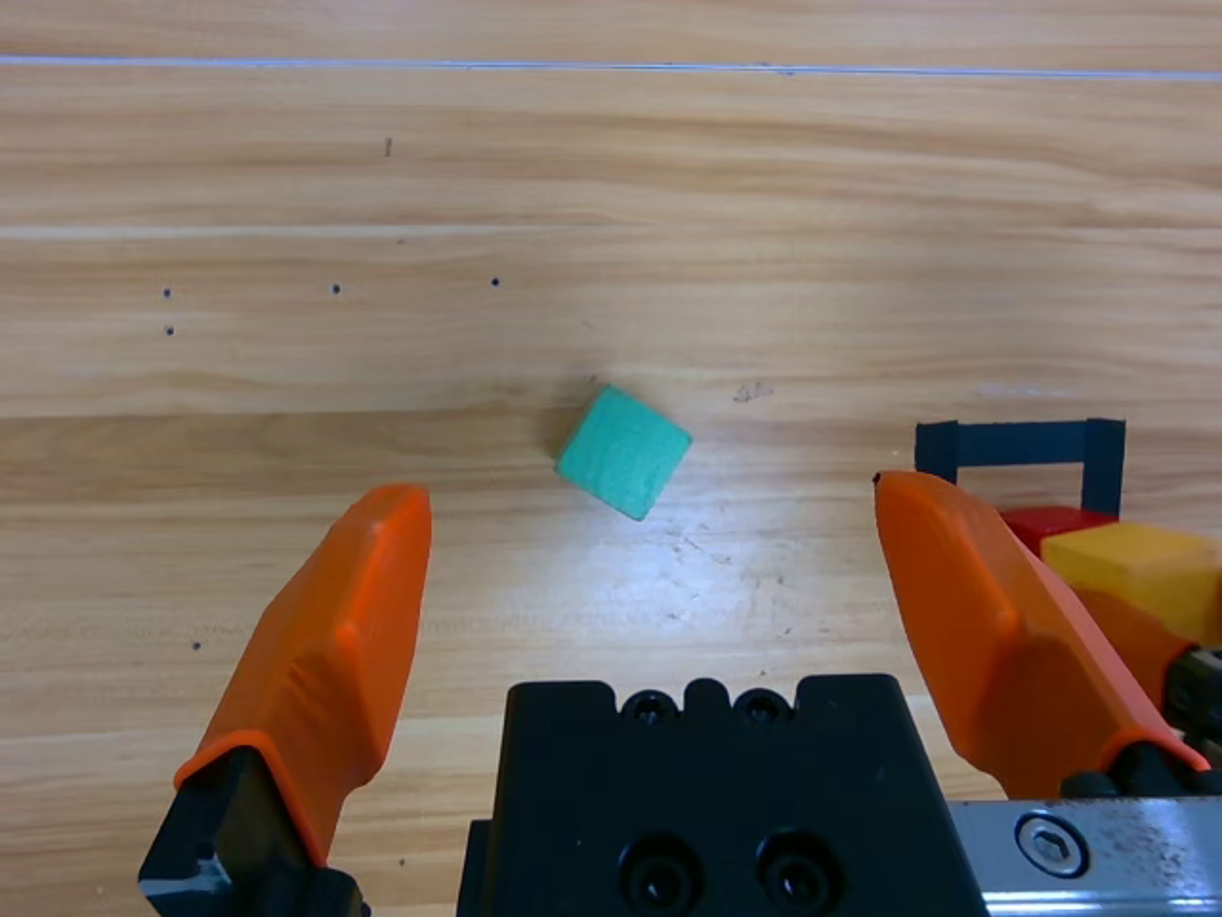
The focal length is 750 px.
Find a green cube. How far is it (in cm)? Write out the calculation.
Position in the image: (627, 451)
Endpoints: (596, 496), (651, 409)
Apparent size = √((651 − 596)² + (496 − 409)²) = 103 px
Real size ≈ 4.0 cm
Distance = focal length × real size ÷ apparent size = 750 × 4.0 ÷ 103 = 29.1 cm
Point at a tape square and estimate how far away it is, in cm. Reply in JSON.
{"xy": [1014, 444], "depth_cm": 34.6}
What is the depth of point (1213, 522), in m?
0.358
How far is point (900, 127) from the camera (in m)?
0.326
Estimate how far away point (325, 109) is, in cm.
30.8
